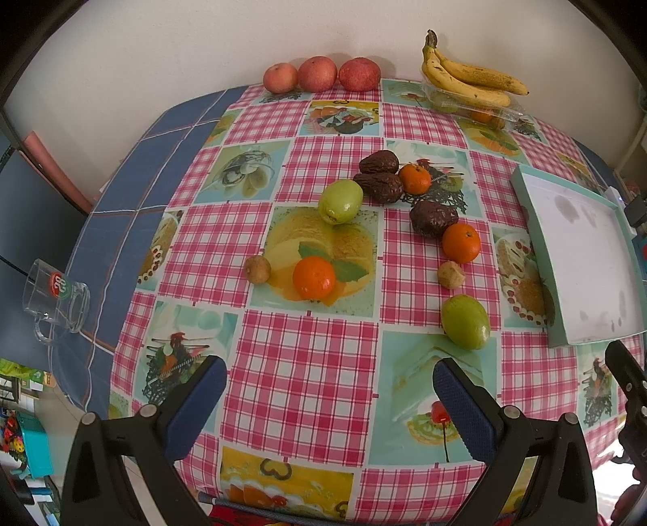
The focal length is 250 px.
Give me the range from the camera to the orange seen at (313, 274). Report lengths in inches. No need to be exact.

8

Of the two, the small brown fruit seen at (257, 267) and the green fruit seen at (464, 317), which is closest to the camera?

green fruit

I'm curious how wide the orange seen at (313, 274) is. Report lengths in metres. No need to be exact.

0.04

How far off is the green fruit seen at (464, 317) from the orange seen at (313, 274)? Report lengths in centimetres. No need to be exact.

13

